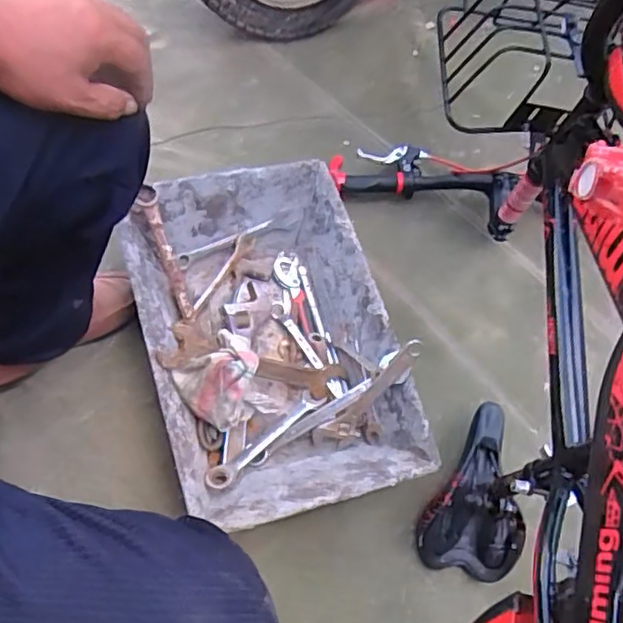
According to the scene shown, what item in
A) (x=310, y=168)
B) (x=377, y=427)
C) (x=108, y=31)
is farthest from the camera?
(x=310, y=168)

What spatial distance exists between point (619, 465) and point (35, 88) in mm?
502

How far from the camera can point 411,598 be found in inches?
30.58

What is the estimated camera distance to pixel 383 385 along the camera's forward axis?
785 mm

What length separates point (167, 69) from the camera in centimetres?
107.3

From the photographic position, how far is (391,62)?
1168mm

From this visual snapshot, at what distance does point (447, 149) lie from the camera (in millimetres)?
1078

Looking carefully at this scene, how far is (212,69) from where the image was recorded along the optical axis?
3.640 ft

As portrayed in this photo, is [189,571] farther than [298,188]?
No

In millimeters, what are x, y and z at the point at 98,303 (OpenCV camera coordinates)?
(-299, -9, 826)

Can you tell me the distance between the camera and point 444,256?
105.7cm

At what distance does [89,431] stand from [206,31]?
781 millimetres

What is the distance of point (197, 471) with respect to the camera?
0.722 m

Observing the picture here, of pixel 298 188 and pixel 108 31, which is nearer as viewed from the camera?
pixel 108 31

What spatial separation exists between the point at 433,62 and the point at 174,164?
50.5 cm

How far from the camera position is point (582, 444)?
23.41 inches

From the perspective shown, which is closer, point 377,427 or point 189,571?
point 189,571

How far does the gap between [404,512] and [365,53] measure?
0.832 m

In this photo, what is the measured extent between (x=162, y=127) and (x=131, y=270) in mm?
338

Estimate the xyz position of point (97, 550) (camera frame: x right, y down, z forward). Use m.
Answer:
(-0.126, 0.140, 0.338)

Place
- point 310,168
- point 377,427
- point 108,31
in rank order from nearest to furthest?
point 108,31 → point 377,427 → point 310,168

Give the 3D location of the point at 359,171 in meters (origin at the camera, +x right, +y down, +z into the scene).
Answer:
(0.075, -0.229, 1.030)
